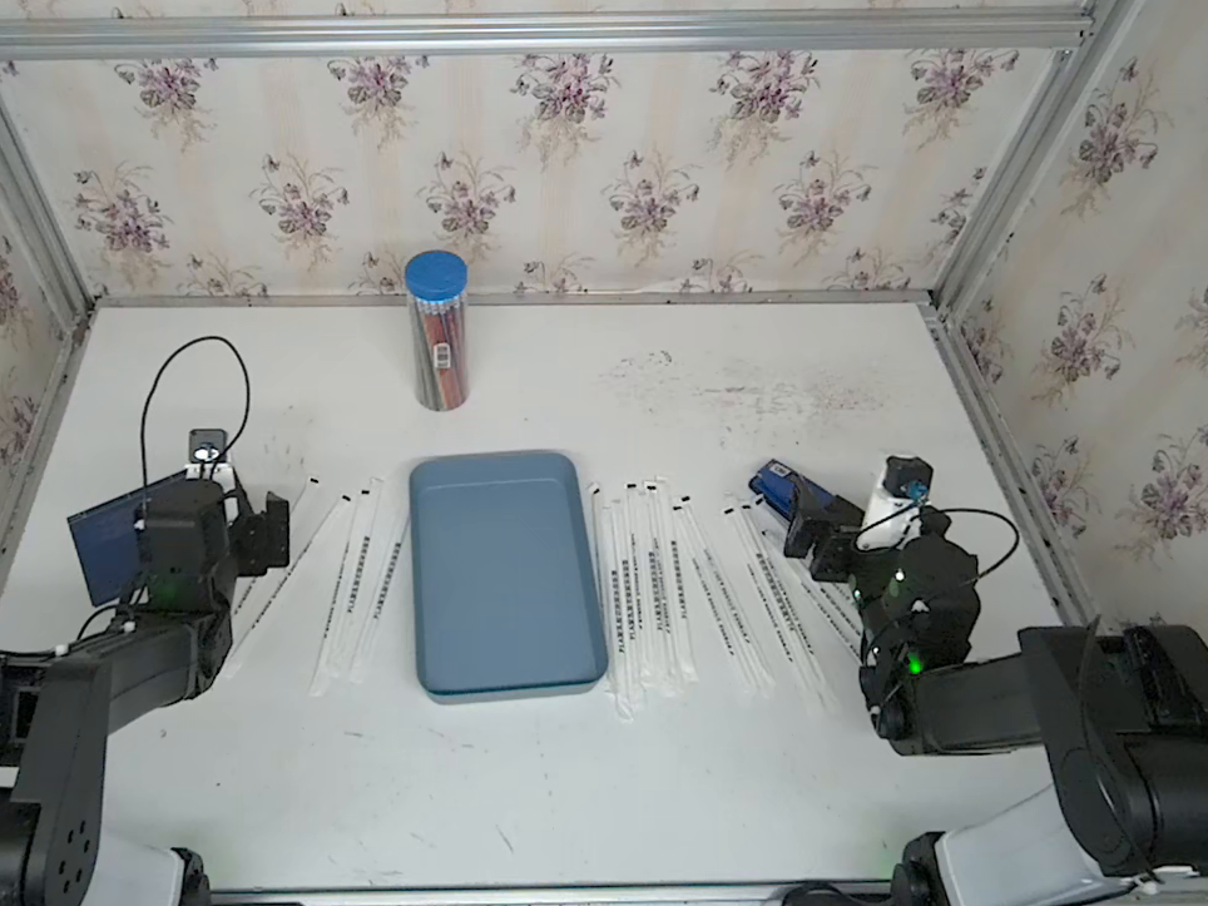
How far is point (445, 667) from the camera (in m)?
0.912
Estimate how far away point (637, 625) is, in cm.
93.5
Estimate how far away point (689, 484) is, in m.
1.049
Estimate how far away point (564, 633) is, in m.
0.935
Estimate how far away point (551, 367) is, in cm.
115.9
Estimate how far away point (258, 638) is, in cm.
92.5
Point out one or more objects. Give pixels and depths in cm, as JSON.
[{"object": "pencil tube with blue lid", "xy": [437, 281], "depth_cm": 97.8}]
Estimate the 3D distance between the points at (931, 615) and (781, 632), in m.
0.249
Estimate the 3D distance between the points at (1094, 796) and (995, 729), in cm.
13.4
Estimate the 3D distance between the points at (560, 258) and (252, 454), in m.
0.480
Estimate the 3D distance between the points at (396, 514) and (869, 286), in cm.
74.7
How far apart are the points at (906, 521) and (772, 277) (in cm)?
55.1
